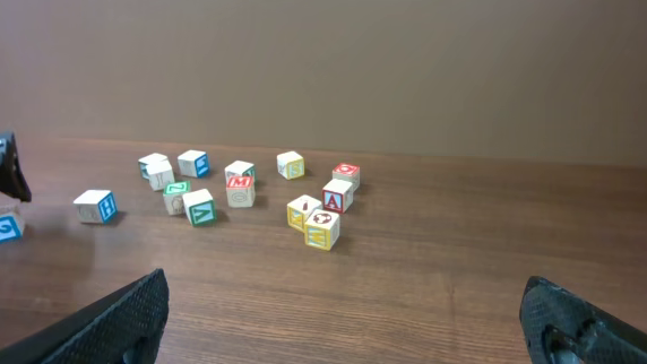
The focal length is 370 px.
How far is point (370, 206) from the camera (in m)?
0.482
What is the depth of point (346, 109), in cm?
61.5
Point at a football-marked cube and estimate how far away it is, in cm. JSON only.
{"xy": [95, 204], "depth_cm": 43.2}
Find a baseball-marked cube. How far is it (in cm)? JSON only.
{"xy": [304, 205], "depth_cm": 42.8}
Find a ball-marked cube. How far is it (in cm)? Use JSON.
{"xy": [5, 222], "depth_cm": 40.7}
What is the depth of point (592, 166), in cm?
59.2
